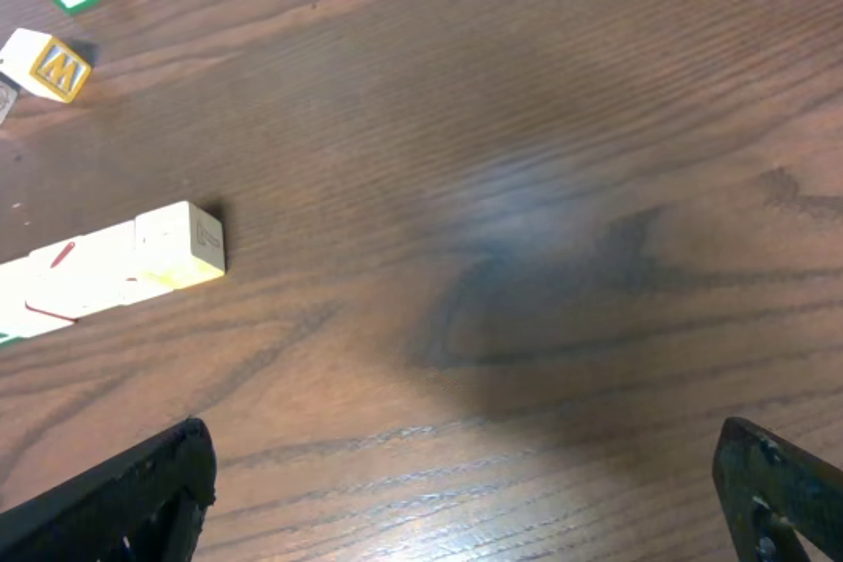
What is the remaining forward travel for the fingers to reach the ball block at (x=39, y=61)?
25.9 cm.
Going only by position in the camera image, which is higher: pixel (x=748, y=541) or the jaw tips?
The jaw tips.
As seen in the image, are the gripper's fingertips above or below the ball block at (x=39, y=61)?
Below.
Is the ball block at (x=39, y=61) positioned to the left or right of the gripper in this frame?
Left.
